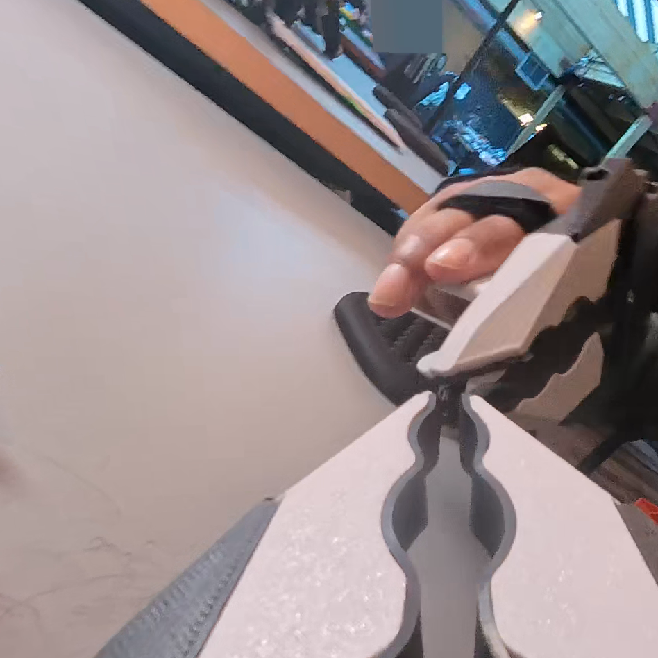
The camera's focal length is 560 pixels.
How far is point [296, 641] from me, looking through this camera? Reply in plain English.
From where the picture was taken, point [296, 641] is about 68 mm away.
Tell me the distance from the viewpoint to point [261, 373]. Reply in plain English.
In camera coordinates, point [261, 373] has a depth of 300 mm.
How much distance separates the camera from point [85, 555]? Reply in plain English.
The range from the camera to point [85, 555] is 167 mm.
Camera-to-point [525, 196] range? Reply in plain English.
Point [525, 196] appears at a camera distance of 198 mm.
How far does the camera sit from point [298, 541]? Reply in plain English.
The distance between the camera and point [298, 541] comes out to 86 mm.
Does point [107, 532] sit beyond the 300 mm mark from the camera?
No
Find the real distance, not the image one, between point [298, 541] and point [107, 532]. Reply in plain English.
Point [298, 541] and point [107, 532] sit about 113 mm from each other.
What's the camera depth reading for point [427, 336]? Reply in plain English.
Point [427, 336] appears at a camera distance of 435 mm.
